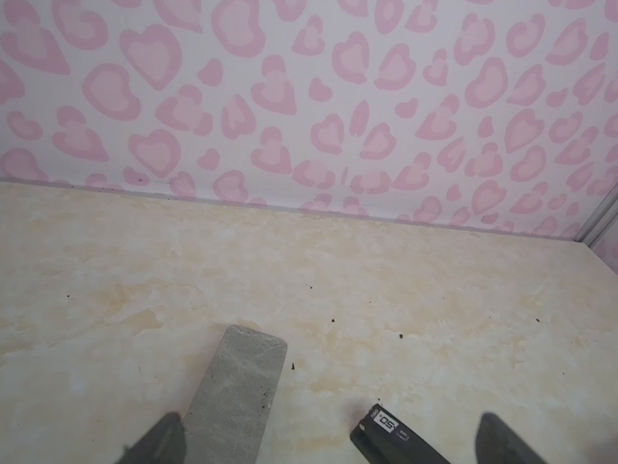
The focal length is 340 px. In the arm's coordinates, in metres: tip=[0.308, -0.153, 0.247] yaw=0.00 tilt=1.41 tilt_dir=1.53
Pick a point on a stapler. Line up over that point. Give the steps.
Stapler: at (406, 455)
Going straight down, the gripper lands: below the picture
Gap right in the picture ~ 0.124 m
Gap up in the picture ~ 0.088 m
Picture right, in the arm's axes = (cos(yaw), sin(yaw)) = (cos(0.00), sin(0.00)) = (1.000, 0.000)
Picture up, in the arm's axes = (-sin(yaw), cos(yaw)) = (0.000, 1.000)
Move = gap right * picture right + gap up * picture up = 0.124 * (1.000, 0.000) + 0.088 * (0.000, 1.000) = (0.124, 0.088) m
Target = tip + move = (0.308, -0.153) + (0.124, 0.088) = (0.432, -0.065) m
Length of the move = sqrt(0.124**2 + 0.088**2) = 0.152 m
Lined up before moving (within 0.02 m)? 0.152 >= 0.02, so no
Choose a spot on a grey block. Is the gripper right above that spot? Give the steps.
Grey block: at (232, 423)
Going straight down, the gripper lands: below the picture
Gap right in the picture ~ -0.028 m
Gap up in the picture ~ 0.100 m
Picture right, in the arm's axes = (cos(yaw), sin(yaw)) = (cos(0.00), sin(0.00)) = (1.000, 0.000)
Picture up, in the arm's axes = (-sin(yaw), cos(yaw)) = (0.000, 1.000)
Move = gap right * picture right + gap up * picture up = -0.028 * (1.000, 0.000) + 0.100 * (0.000, 1.000) = (-0.028, 0.100) m
Target = tip + move = (0.308, -0.153) + (-0.028, 0.100) = (0.280, -0.053) m
Length of the move = sqrt((-0.028)**2 + 0.100**2) = 0.104 m
Lined up (within 0.02 m)? 0.104 >= 0.02, so no
